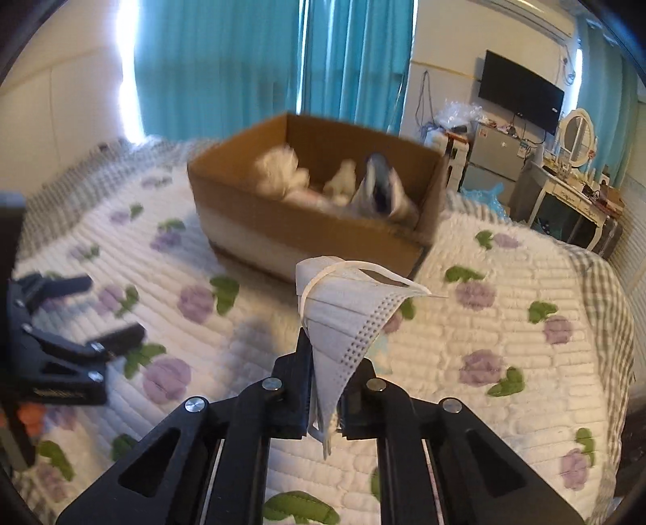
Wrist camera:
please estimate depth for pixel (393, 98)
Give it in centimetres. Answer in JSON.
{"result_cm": 162}
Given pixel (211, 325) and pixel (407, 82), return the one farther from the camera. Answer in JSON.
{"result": "pixel (407, 82)"}
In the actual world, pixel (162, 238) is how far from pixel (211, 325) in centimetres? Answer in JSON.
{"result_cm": 16}
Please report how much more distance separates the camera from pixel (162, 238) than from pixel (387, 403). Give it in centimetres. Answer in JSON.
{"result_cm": 21}
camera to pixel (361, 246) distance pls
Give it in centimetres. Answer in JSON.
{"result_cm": 17}
